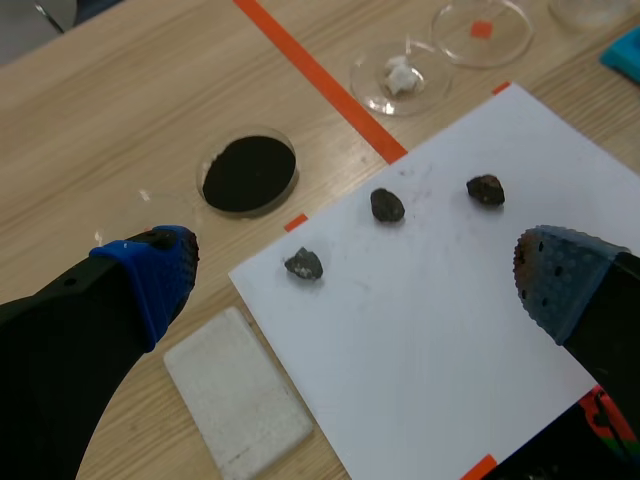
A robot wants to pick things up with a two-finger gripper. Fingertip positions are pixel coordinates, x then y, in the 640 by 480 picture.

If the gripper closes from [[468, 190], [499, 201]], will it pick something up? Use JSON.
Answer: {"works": false, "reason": "too_narrow"}

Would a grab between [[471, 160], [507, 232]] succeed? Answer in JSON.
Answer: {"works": true}

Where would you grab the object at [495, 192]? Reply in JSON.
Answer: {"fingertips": [[451, 183], [517, 208]]}

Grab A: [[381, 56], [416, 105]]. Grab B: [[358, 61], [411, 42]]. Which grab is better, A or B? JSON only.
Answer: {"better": "A", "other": "misses"}

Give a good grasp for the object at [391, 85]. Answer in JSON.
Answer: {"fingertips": [[372, 78], [429, 78]]}

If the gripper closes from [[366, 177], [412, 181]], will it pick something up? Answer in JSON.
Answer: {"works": false, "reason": "misses"}

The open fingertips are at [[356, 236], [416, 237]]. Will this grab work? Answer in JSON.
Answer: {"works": false, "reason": "misses"}

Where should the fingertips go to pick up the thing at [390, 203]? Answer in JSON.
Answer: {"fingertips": [[358, 208], [416, 210]]}

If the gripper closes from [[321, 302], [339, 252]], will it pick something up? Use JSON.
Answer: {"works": false, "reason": "slips"}

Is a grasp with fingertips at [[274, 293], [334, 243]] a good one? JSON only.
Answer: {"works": true}

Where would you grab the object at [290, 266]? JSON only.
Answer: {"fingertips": [[294, 292], [317, 244]]}

